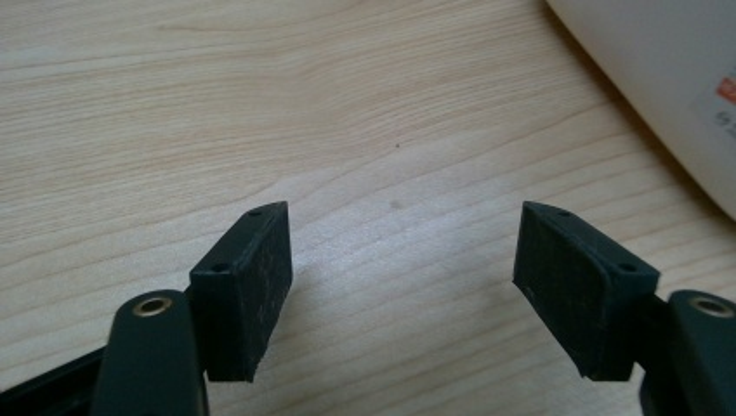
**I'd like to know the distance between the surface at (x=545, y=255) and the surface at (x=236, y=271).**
6.4 cm

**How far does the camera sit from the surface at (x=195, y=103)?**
14.4 cm

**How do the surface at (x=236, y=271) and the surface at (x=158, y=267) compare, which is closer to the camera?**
the surface at (x=236, y=271)

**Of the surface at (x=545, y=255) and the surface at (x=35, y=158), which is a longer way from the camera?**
the surface at (x=35, y=158)

